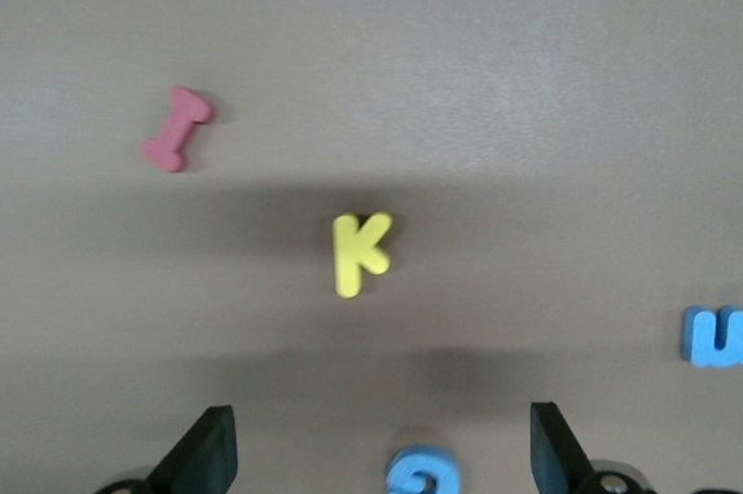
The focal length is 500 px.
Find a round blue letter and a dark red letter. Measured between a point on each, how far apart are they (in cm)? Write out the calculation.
Round blue letter: pixel (422, 484), depth ≈ 21.6 cm
Dark red letter: pixel (177, 129), depth ≈ 19.2 cm
Gap in the image plane ≈ 17.6 cm
Depth gap = 21.6 - 19.2 = 2.4 cm
Distance = √(gap in the image plane² + depth gap²) = √(17.6² + 2.4²) = 17.8 cm
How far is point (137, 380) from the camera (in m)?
0.215
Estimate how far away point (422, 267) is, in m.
0.206
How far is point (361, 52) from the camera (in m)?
0.193
